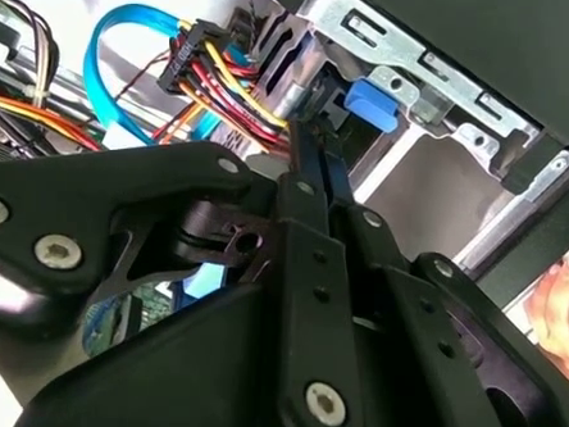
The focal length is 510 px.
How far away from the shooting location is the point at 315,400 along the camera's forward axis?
6.5cm

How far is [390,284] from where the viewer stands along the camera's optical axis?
3.86 inches

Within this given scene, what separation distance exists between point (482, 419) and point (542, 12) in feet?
0.34

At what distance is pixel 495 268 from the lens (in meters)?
0.17

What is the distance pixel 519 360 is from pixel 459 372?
26 mm

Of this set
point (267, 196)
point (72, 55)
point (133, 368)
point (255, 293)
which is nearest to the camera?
point (133, 368)

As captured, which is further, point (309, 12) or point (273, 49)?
point (273, 49)

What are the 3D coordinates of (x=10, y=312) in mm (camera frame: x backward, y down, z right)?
(-68, 13, -37)

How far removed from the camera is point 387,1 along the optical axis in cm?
12.2

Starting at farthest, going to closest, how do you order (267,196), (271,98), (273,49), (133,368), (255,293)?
(273,49), (271,98), (267,196), (255,293), (133,368)

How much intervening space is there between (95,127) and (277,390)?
10.87 inches

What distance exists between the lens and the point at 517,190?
0.16 m

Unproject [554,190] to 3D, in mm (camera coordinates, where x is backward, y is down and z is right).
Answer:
(-163, -7, 86)

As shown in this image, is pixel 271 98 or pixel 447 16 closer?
pixel 447 16

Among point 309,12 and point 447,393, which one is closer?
point 447,393

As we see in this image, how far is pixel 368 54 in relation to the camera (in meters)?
0.13

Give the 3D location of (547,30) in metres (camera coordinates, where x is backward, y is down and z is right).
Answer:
(-0.130, -0.048, 0.068)

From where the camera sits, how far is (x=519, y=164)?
157 millimetres

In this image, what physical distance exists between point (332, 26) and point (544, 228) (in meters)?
0.10

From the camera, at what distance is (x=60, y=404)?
58 mm

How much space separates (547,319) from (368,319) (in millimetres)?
376

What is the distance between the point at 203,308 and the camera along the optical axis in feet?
0.26

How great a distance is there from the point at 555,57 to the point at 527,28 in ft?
0.04
